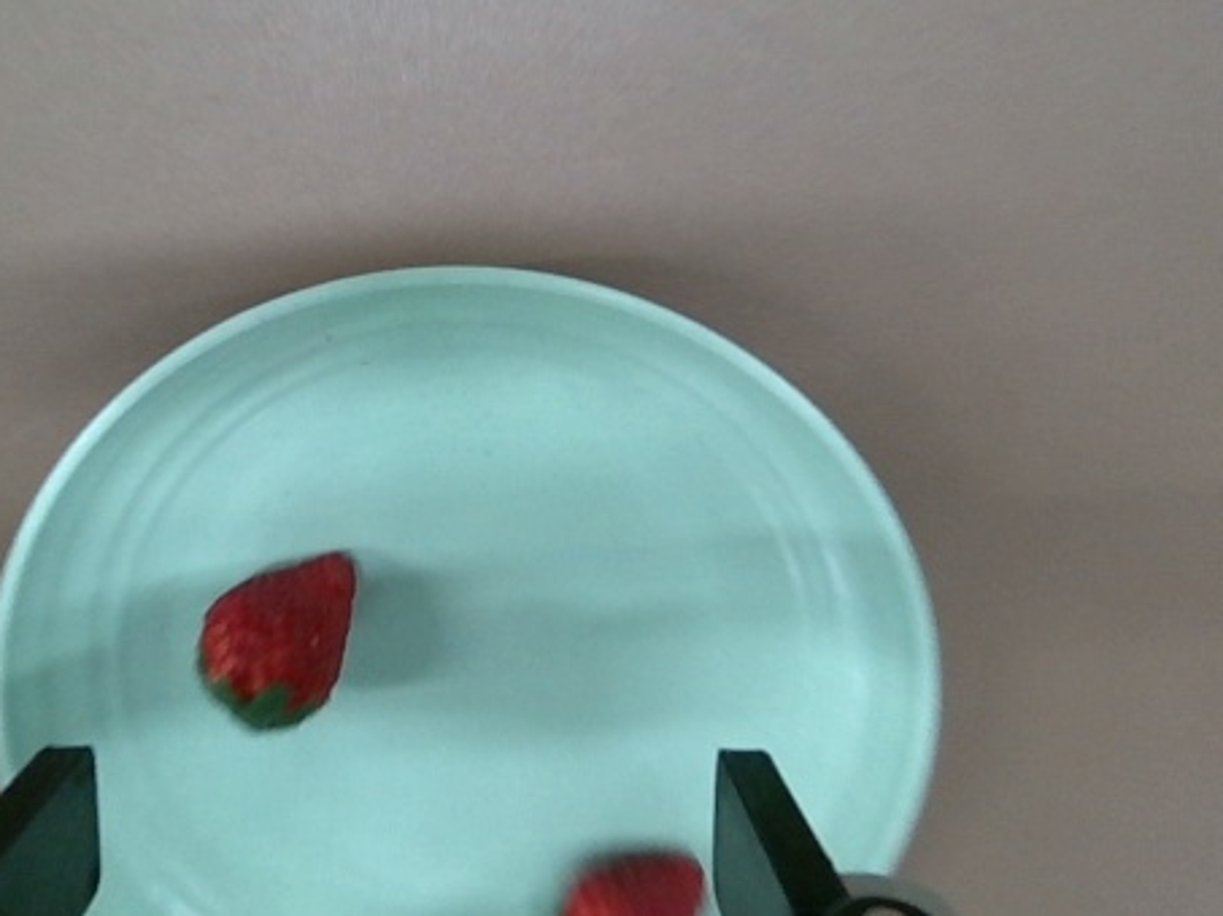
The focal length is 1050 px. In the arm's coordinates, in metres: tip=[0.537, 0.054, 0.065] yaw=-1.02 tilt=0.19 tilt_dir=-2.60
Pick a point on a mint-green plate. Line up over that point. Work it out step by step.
Mint-green plate: pixel (638, 568)
Spot straight below the gripper: (428, 570)
Gap right in the picture ≈ 0.047 m
Gap up in the picture ≈ 0.000 m
Picture right, in the arm's axes = (cos(yaw), sin(yaw)) = (cos(-1.02), sin(-1.02)) = (0.523, -0.852)
Picture up, in the arm's axes = (-sin(yaw), cos(yaw)) = (0.852, 0.523)
Move = gap right × picture right + gap up × picture up = 0.047 × (0.523, -0.852) + 0.000 × (0.852, 0.523) = (0.025, -0.040) m
Target = tip + move = (0.537, 0.054) + (0.025, -0.040) = (0.562, 0.014) m
Distance to move = √(0.025² + (-0.040)²) = 0.047 m
Already lined up (within 0.02 m)? 0.047 ≥ 0.02, so no
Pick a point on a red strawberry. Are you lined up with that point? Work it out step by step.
Red strawberry: pixel (271, 647)
Spot straight below the gripper: (428, 570)
Gap right in the picture ≈ -0.029 m
Gap up in the picture ≈ -0.002 m
Picture right, in the arm's axes = (cos(yaw), sin(yaw)) = (cos(-1.02), sin(-1.02)) = (0.523, -0.852)
Picture up, in the arm's axes = (-sin(yaw), cos(yaw)) = (0.852, 0.523)
Move = gap right × picture right + gap up × picture up = -0.029 × (0.523, -0.852) + (-0.002) × (0.852, 0.523) = (-0.017, 0.024) m
Target = tip + move = (0.537, 0.054) + (-0.017, 0.024) = (0.520, 0.078) m
Distance to move = √((-0.017)² + 0.024²) = 0.029 m
Lined up (within 0.02 m)? 0.029 ≥ 0.02, so no
